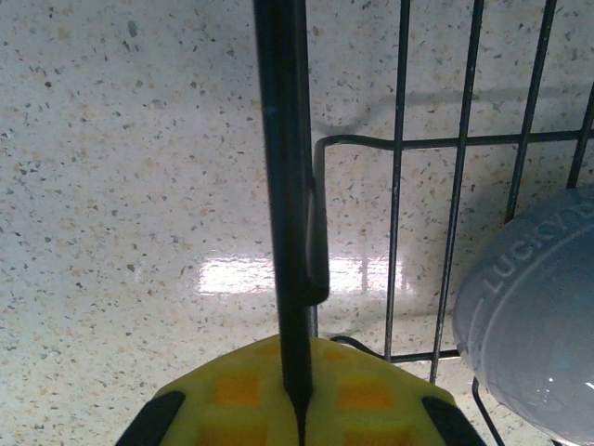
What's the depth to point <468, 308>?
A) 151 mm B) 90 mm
A

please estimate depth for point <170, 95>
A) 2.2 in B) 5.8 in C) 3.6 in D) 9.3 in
B

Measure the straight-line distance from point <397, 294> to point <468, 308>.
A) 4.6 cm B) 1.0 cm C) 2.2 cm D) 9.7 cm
A

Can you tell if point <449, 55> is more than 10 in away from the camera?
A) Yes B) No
B

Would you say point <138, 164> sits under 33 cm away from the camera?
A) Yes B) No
A

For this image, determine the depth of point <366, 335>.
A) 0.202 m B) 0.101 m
A

